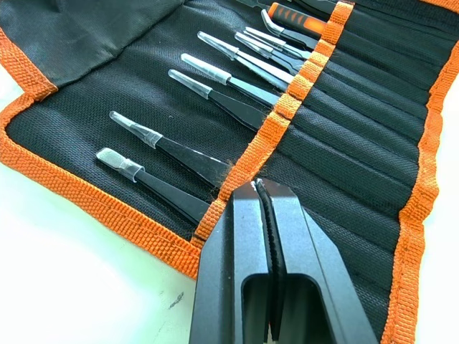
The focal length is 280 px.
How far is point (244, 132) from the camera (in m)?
0.123
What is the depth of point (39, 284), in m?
0.089
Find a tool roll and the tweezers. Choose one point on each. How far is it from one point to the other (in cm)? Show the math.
Tool roll: pixel (349, 135), depth: about 12.6 cm
Tweezers: pixel (208, 168), depth: about 11.0 cm
Difference in the image plane: about 6.4 cm
Depth difference = 12.6 - 11.0 = 1.6 cm
Straight-line distance = sqrt(difference in the image plane^2 + depth difference^2) = sqrt(6.4^2 + 1.6^2) = 6.6 cm
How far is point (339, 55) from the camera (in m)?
0.151
